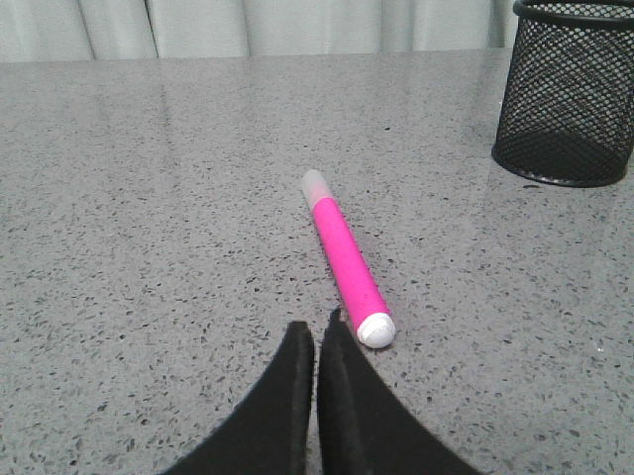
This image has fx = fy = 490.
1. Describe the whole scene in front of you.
A bright pink, pen-like stick with pale ends lies on a grey speckled tabletop, just ahead of my dark gripper. A black mesh container stands toward the back right, and a pale surface runs along the far edge of the table.
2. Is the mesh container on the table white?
No, the mesh container is black.
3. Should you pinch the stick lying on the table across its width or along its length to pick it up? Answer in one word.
Width
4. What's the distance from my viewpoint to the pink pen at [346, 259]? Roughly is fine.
I'd estimate 21 centimetres.
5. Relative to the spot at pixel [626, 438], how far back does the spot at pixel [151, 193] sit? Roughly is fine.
14 centimetres more distance.
